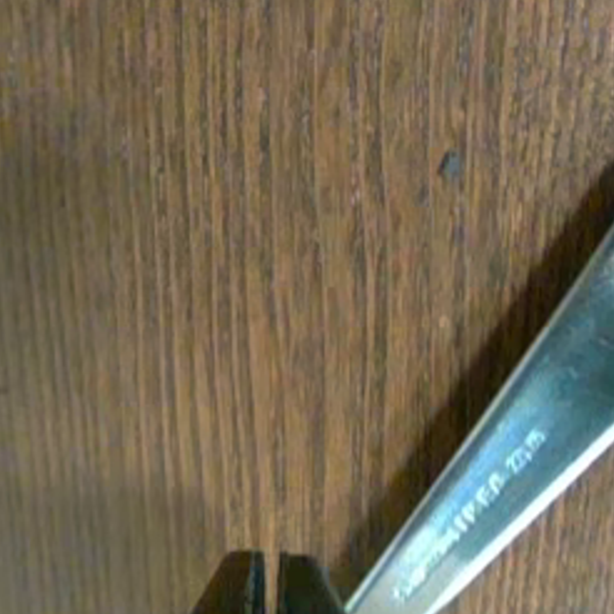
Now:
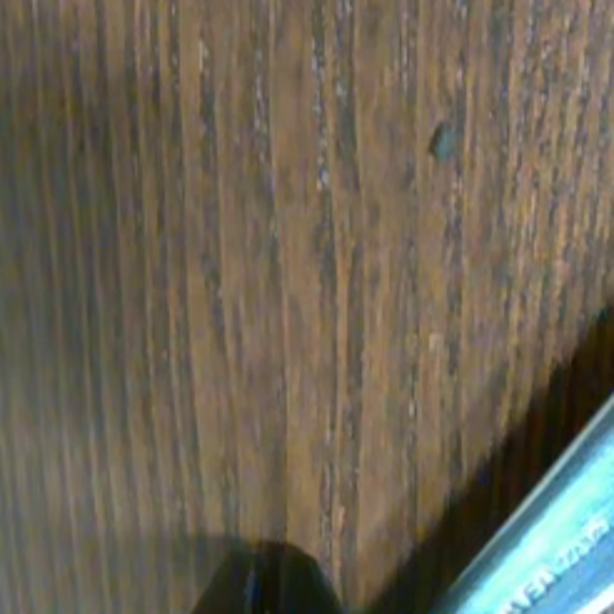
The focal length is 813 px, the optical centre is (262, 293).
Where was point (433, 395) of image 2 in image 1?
[443, 364]
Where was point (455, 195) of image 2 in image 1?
[459, 207]
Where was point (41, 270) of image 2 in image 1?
[126, 269]
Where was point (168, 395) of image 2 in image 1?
[228, 369]
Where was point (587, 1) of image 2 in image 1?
[558, 60]
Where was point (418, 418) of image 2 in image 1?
[430, 383]
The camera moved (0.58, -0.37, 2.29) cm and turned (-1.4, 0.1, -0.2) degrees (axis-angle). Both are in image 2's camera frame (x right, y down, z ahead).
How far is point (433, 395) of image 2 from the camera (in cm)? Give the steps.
Same point in image 1: (443, 364)
Lens distortion: small
Corrected for the turn = (443, 364) rotated by (1.4, -0.1, 0.2) degrees = (441, 345)
Shift in y = 345 − 395 = -50 px
Pixels from centre = 345 − 293 = 52 px
Depth = (focal length × move down − pixels from centre × move ahead) ÷ shift = (813 × (-0.37) − 52 × 2.29) ÷ (-50) = (-300.81 − 119.08) ÷ (-50) = -419.89 ÷ (-50) = 8.4 cm
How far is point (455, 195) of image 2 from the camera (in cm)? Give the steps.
Same point in image 1: (459, 207)
Lens distortion: small
Corrected for the turn = (459, 207) rotated by (1.4, -0.1, 0.2) degrees = (458, 188)
Shift in y = 188 − 195 = -7 px, too small to triangulate
Depth ≈ 7.9 cm
